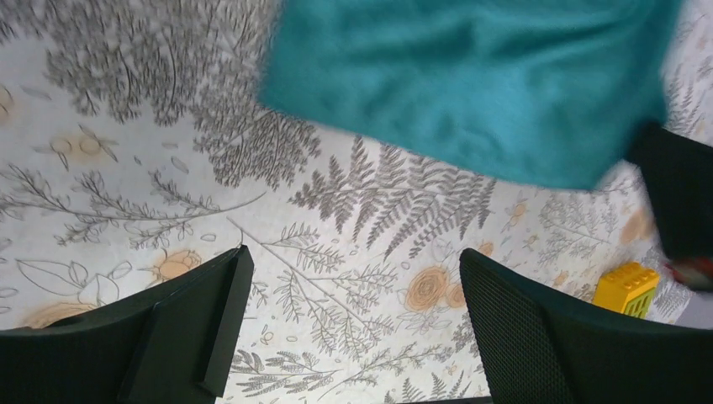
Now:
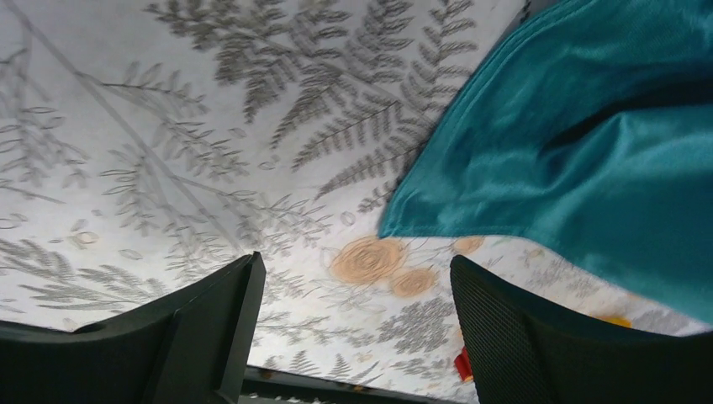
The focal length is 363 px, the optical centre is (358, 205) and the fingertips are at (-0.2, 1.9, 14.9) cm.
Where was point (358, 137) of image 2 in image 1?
[395, 216]
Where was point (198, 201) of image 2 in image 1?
[322, 289]
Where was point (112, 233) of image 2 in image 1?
[281, 328]
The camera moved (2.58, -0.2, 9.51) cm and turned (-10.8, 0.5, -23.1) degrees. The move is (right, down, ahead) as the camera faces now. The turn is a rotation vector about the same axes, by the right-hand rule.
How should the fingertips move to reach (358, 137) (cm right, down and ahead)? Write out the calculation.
Match in image 1: (395, 216)
Lens distortion: small
With the camera's turn undone = (395, 216) rotated by (10.8, -0.5, 23.1) degrees = (399, 162)
Disparity in x = 399 − 358 = 41 px
Pixels from centre = 399 − 358 = 41 px
Depth = (focal length × move right − pixels from centre × move ahead) / disparity = (363 × 2.58 − 41 × 9.51) / 41 = (936.54 − 389.91) / 41 = 546.63 / 41 = 13.3 cm
Right of the camera = (x − centre x) × depth / focal length = (358 − 358) × 13.3 / 363 = 0.0 cm
Down from the camera = (y − centre y) × depth / focal length = (137 − 205) × 13.3 / 363 = -2.5 cm
Offset = (right, down, depth) − fingertips = (0.0, -2.5, 13.3) − (-0.2, 1.9, 14.9) = (0.2, -4.4, -1.6) cm
Between the fingers? no
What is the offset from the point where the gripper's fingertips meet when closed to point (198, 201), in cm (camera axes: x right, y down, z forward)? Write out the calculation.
Match in image 1: (322, 289)
Lens distortion: small
With the camera's turn undone = (322, 289) rotated by (10.8, -0.5, 23.1) degrees = (304, 200)
Disparity in x = 304 − 198 = 106 px
Pixels from centre = 304 − 358 = -54 px
Depth = (focal length × move right − pixels from centre × move ahead) / disparity = (363 × 2.58 − (-54) × 9.51) / 106 = (936.54 − (-513.54)) / 106 = 1450.08 / 106 = 13.7 cm
Right of the camera = (x − centre x) × depth / focal length = (198 − 358) × 13.7 / 363 = -6.0 cm
Down from the camera = (y − centre y) × depth / focal length = (201 − 205) × 13.7 / 363 = -0.2 cm
Offset = (right, down, depth) − fingertips = (-6.0, -0.2, 13.7) − (-0.2, 1.9, 14.9) = (-5.8, -2.1, -1.2) cm
Between the fingers? no
